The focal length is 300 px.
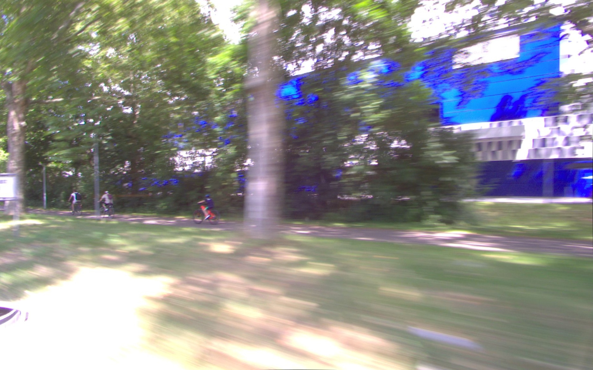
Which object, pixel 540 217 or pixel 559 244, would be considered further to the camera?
pixel 540 217

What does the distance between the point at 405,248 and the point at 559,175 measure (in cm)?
2373

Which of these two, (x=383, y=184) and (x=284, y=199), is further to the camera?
(x=284, y=199)

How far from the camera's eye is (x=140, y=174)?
25959mm

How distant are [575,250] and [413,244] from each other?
13.5 ft

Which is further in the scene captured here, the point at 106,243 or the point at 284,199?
the point at 284,199

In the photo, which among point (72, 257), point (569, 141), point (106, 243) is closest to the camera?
point (72, 257)

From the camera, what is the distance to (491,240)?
9634 mm

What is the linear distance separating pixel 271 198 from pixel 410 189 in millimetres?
11406

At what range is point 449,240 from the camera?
31.9 ft

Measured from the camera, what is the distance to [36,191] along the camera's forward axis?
39.1 metres

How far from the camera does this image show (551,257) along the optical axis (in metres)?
6.23

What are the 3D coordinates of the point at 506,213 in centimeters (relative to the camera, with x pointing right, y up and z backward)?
(1266, -135, -1836)

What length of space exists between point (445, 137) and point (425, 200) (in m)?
3.02

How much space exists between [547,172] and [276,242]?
87.9 feet

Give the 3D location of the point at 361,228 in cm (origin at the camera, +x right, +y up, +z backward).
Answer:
(283, -161, -1328)

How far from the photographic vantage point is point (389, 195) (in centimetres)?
1372

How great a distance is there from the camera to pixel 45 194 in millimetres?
37652

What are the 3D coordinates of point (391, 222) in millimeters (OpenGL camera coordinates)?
(4729, -1535, -15167)

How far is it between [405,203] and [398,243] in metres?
8.05

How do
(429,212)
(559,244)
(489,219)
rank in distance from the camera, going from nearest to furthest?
(559,244) < (429,212) < (489,219)

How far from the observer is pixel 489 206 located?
19.5 metres

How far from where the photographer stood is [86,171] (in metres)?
25.6
